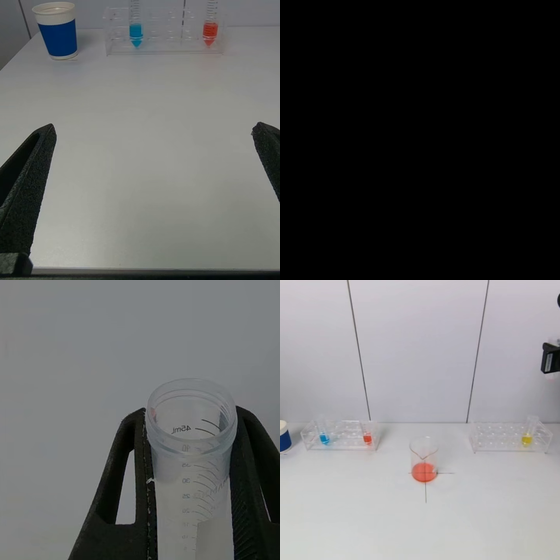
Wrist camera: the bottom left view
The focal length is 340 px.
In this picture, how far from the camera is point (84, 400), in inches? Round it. The depth is 12 inches.
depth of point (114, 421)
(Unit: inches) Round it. It's 13 inches away.
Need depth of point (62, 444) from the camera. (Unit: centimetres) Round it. Maybe 33 centimetres.
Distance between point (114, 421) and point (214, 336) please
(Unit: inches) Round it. That's roughly 5 inches.
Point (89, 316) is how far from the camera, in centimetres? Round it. It's about 27 centimetres away.
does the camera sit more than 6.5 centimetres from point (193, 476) yes
